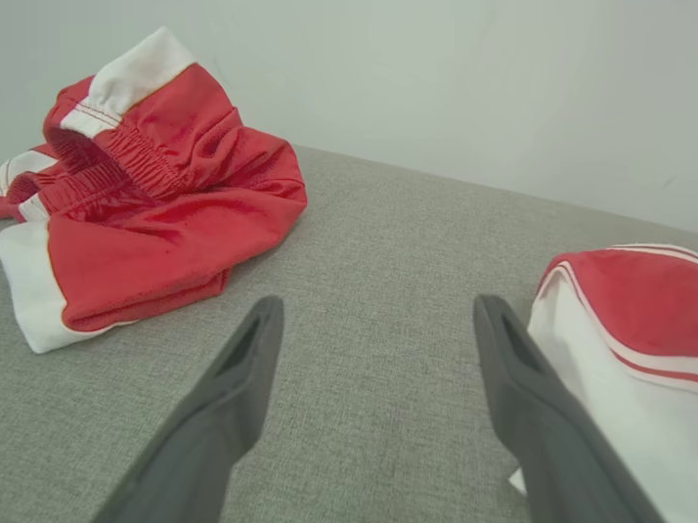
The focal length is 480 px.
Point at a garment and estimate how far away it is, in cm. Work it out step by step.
Position in the image: (157, 194)
Edge pixels: (7, 274), (244, 127)
Span in the image = sqrt((244 - 7)^2 + (274 - 127)^2) = 279 px
Actual span: about 14.9 cm
Distance = focal length * actual span / span in the image = 480 * 14.9 / 279 = 25.6 cm
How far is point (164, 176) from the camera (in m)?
0.248
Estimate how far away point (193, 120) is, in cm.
28.2
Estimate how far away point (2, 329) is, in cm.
22.9
